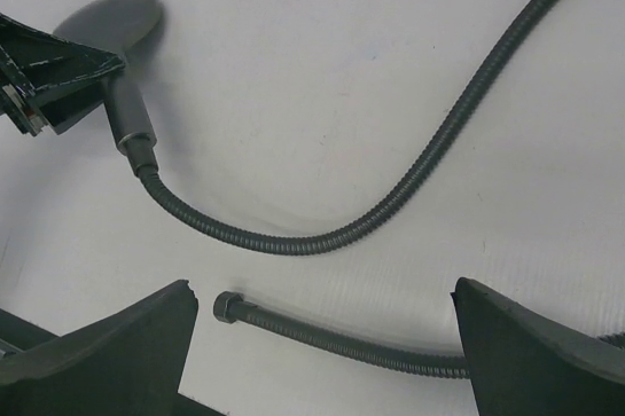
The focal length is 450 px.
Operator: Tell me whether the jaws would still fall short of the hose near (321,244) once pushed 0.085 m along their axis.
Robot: Yep
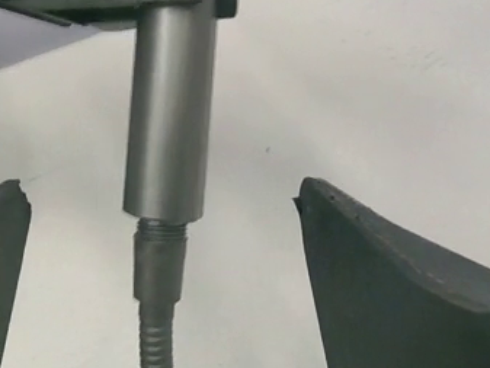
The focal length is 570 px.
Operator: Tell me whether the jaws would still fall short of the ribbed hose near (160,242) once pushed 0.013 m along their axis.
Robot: Yep
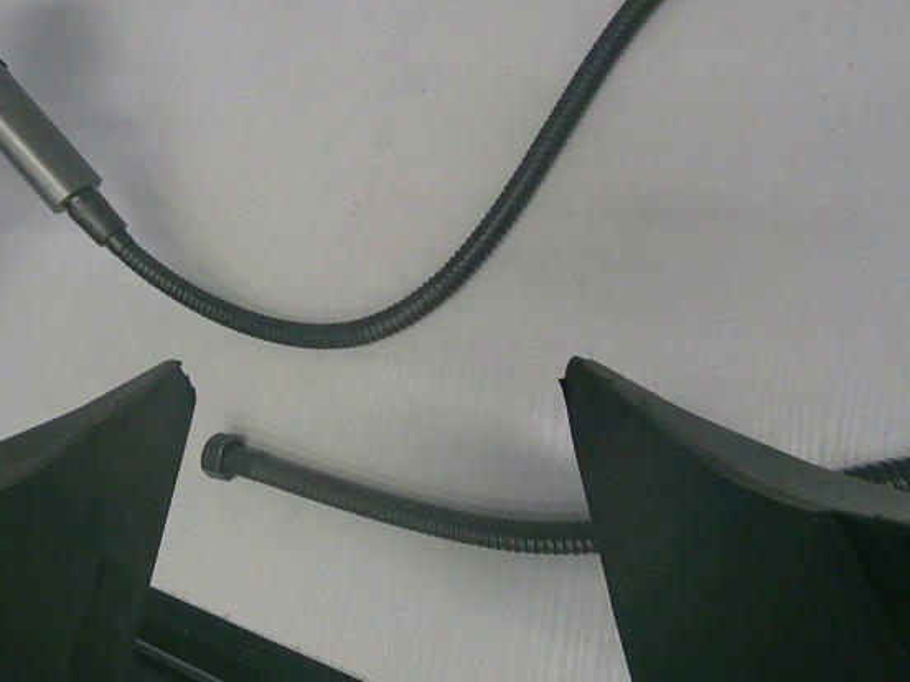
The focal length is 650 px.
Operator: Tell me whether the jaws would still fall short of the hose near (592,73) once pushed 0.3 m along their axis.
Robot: Nope
